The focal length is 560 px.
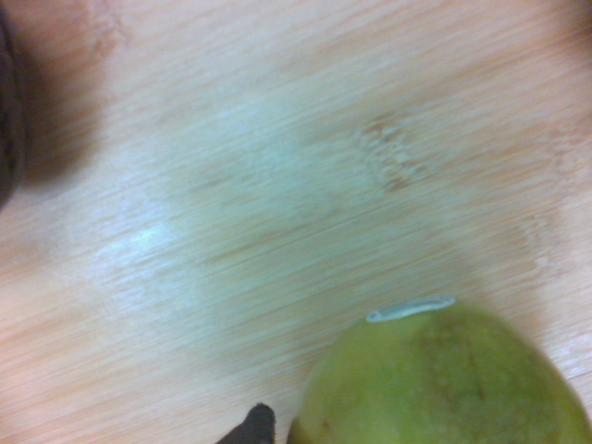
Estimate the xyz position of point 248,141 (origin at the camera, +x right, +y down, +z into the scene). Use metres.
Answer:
(-0.013, -0.020, 0.149)

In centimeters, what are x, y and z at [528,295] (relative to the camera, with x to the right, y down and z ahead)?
(6.4, 2.2, 15.7)

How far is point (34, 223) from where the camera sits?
0.15 meters

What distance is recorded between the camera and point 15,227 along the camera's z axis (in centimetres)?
15.3

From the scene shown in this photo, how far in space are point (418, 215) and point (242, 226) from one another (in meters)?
0.05

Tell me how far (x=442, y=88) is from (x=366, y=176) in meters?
0.03

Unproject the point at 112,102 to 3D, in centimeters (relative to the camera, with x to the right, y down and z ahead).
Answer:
(-4.8, -3.0, 14.7)

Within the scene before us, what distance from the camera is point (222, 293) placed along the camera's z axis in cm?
15.6

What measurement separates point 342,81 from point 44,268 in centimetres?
9.5

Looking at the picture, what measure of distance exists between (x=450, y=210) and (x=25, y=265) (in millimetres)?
117

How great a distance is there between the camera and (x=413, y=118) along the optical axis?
148 mm

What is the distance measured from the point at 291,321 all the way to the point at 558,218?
0.255 feet

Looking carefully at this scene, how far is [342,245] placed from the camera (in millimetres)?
154

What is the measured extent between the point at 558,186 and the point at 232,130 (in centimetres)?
8.8

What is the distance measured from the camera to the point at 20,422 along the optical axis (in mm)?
163

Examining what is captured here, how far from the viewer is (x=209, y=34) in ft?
0.47

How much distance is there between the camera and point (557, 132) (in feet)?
0.49

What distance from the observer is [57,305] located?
0.16 m
